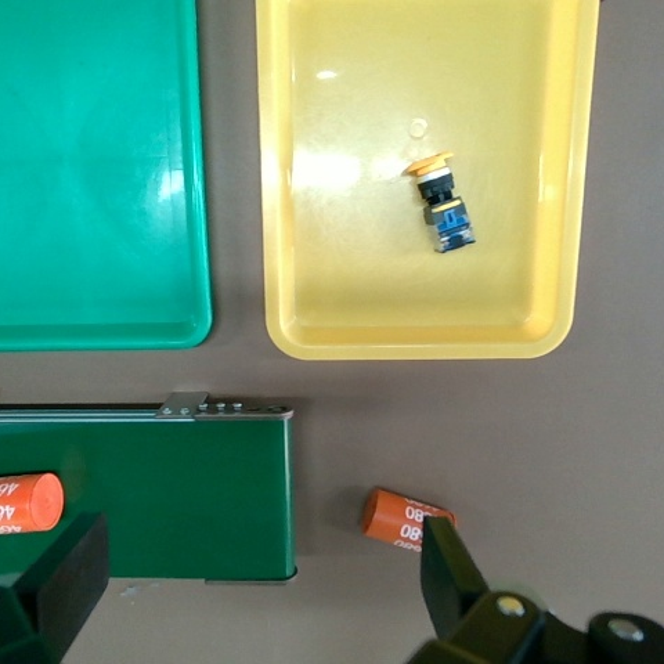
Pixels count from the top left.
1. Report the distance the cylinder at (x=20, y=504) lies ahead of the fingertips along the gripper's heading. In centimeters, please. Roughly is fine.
26 centimeters
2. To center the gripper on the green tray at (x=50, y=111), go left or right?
left
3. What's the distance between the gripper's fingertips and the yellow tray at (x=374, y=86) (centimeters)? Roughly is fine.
40 centimeters
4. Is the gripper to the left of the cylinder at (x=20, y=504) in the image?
no
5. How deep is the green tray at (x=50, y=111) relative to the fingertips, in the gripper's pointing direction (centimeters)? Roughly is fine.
33 centimeters
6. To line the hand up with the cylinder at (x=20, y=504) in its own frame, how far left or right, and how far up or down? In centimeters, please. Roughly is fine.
left by 22 centimeters and down by 11 centimeters
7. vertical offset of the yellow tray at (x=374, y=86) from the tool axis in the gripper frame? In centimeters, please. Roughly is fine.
up by 23 centimeters
